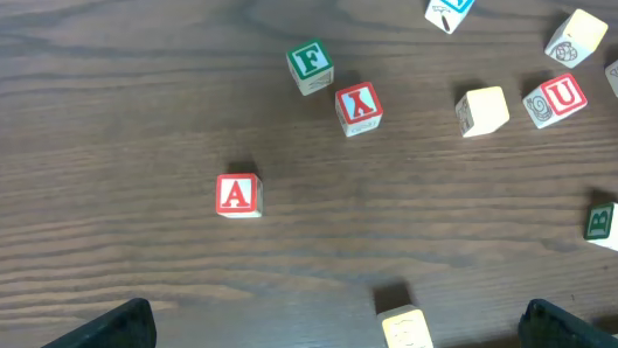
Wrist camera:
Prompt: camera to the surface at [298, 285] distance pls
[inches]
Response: Roughly 12.0 in

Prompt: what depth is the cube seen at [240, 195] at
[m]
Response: Roughly 0.293 m

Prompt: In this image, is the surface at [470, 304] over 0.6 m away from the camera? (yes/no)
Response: No

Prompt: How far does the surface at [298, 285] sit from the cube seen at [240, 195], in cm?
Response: Roughly 8.6 cm

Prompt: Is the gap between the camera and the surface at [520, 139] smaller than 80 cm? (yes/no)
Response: Yes

